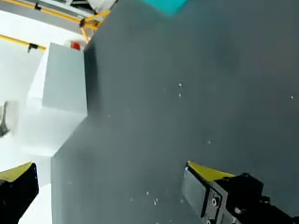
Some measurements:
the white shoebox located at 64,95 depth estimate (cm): 55.3
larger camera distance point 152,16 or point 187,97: point 152,16
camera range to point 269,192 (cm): 18.2
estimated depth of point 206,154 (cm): 25.8
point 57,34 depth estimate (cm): 206.1
